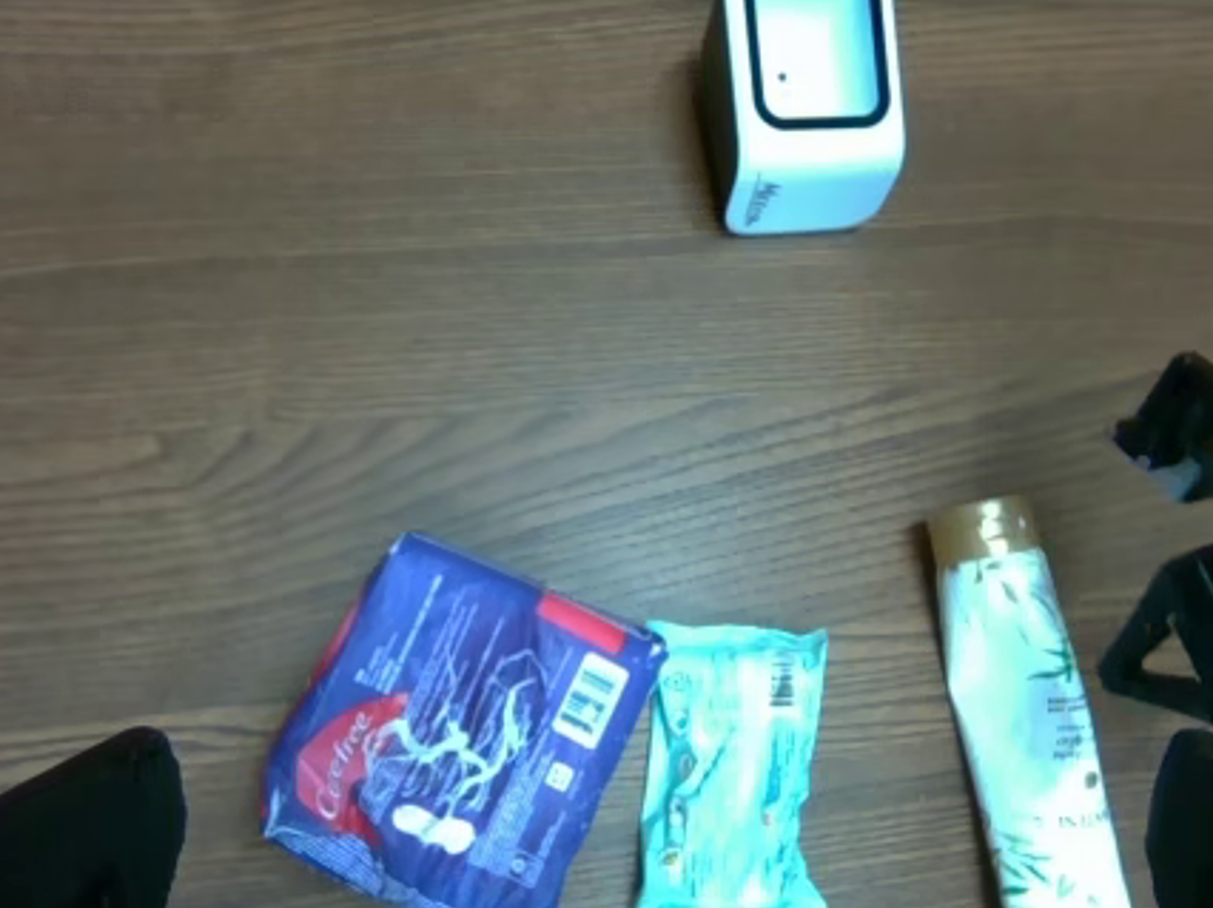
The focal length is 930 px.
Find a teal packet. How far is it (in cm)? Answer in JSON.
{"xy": [738, 698], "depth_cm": 40.0}
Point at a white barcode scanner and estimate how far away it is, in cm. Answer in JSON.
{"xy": [801, 44], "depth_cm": 44.9}
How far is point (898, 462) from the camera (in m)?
0.478
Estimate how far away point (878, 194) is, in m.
0.481
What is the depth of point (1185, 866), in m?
0.080
